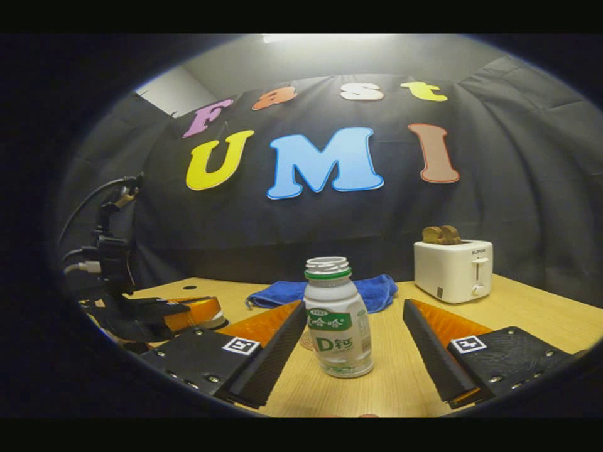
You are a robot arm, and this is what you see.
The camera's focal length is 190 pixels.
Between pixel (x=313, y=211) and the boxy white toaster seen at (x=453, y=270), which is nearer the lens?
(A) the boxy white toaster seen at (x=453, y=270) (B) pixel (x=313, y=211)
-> A
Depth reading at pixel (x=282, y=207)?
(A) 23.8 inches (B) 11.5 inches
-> A
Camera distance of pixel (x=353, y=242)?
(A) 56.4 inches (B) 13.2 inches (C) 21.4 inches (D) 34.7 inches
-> C
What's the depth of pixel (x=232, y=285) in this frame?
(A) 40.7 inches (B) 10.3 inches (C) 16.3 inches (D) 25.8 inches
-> D
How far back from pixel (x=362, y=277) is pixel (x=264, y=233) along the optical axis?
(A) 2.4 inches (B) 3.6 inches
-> B
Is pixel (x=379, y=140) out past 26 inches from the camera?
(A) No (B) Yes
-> A
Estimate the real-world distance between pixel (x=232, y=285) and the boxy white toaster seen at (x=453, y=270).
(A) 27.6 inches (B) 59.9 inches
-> A
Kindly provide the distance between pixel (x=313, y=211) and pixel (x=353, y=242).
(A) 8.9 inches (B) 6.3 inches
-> B
